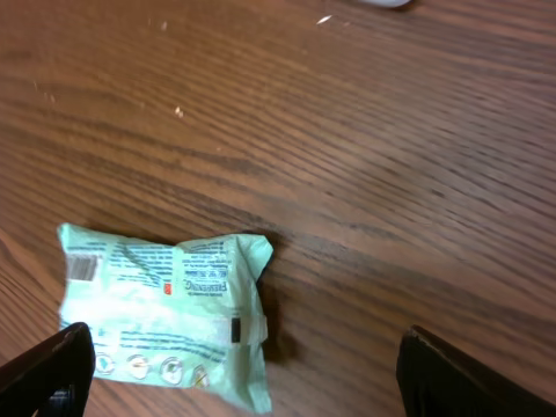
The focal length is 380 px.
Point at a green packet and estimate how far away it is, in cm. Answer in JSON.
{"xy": [162, 299], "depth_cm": 17.6}
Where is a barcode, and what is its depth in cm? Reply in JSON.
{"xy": [80, 262], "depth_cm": 19.0}
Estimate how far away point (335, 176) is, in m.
0.182
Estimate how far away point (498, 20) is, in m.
0.161
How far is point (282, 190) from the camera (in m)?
0.191
